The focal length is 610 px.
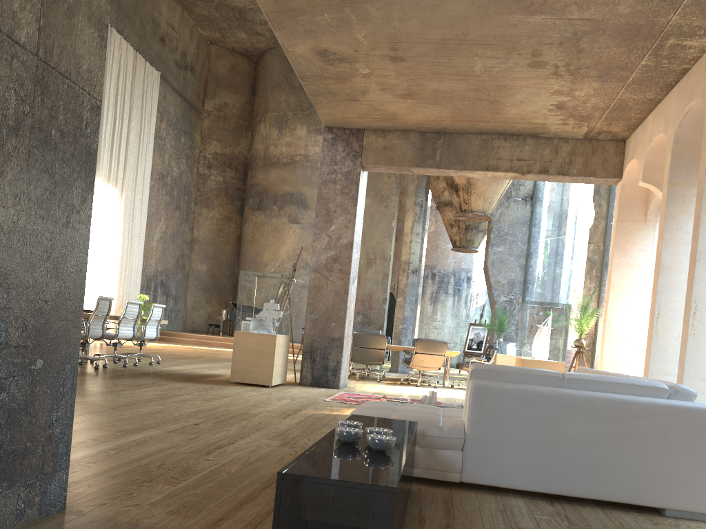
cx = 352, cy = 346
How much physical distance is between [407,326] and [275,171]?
11.0 m

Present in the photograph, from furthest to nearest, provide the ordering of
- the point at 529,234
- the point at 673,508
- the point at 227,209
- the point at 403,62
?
the point at 227,209 → the point at 529,234 → the point at 403,62 → the point at 673,508

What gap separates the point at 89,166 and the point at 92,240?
15813 mm

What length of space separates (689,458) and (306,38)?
17.7 ft

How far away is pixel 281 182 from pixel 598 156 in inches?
635

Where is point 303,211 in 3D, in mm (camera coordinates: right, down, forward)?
(-1880, -5066, 22790)

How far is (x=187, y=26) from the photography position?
70.7 ft

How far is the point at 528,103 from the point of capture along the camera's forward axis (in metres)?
7.42

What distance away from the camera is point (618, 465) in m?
3.29

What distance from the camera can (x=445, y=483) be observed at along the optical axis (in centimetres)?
355

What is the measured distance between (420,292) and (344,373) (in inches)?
427

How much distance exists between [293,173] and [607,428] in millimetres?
21019

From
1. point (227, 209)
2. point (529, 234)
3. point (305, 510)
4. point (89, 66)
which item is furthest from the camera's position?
point (227, 209)

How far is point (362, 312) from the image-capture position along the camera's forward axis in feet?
52.2

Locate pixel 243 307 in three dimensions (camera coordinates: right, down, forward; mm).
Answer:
(-8038, -2857, 44566)

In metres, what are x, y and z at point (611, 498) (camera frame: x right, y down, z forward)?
(1.40, 0.83, 3.29)

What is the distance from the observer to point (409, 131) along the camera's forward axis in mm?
8788

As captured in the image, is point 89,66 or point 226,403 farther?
point 226,403

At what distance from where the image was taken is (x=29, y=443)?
86.0 inches

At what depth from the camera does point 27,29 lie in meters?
1.97

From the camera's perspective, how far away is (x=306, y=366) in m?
9.02

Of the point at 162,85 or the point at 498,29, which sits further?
the point at 162,85

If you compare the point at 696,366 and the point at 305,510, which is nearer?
the point at 305,510
